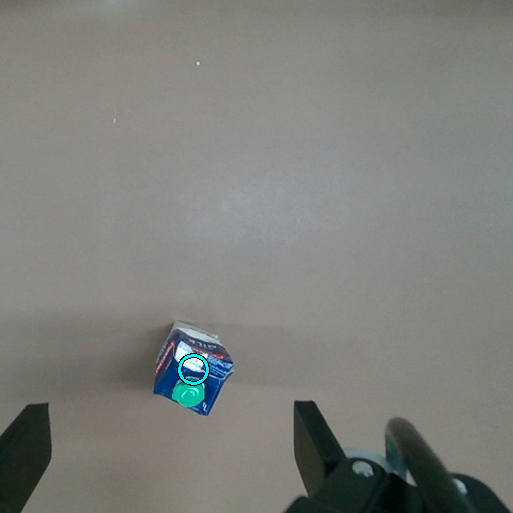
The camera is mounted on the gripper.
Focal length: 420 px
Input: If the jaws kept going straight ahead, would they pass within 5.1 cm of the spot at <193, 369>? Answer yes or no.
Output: No.
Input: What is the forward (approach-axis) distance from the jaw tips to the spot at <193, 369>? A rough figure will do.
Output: About 27 cm.
